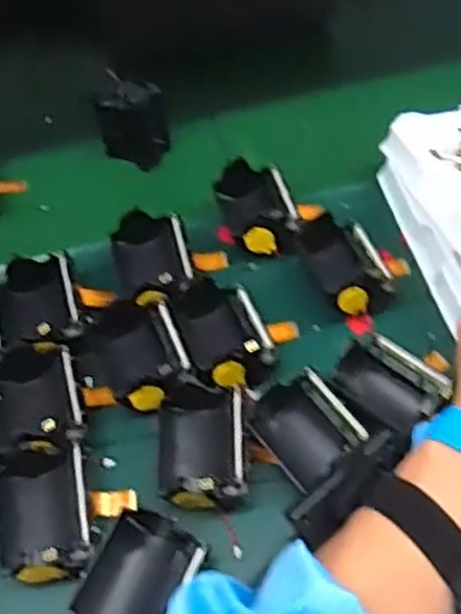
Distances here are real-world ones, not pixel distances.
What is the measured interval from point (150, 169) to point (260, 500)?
0.305 metres

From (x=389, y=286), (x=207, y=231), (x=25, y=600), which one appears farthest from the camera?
(x=207, y=231)

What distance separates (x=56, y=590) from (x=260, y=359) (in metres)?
0.179

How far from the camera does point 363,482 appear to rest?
1.197 feet

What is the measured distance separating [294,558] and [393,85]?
1.600 feet

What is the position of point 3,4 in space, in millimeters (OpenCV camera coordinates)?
(-248, -332, 807)

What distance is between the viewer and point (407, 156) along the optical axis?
20.60 inches

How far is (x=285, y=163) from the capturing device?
63.0cm

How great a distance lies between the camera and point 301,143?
64.1 cm

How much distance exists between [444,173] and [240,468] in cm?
23.9

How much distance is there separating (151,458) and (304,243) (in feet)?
0.602

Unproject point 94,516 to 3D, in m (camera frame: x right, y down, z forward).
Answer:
(-0.078, 0.120, 0.449)

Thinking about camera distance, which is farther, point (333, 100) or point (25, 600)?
point (333, 100)

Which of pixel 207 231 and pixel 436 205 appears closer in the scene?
pixel 436 205

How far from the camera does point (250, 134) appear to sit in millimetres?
646

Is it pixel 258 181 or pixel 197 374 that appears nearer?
pixel 197 374

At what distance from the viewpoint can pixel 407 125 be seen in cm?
54.2

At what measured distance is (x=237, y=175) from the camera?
0.562 metres

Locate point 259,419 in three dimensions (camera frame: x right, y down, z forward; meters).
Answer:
(0.019, 0.071, 0.480)

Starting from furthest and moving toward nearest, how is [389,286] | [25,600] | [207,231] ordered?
[207,231]
[389,286]
[25,600]

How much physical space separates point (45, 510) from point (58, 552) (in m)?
0.044

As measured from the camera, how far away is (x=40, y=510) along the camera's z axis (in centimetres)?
46.0

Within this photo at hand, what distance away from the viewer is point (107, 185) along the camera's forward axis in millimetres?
633
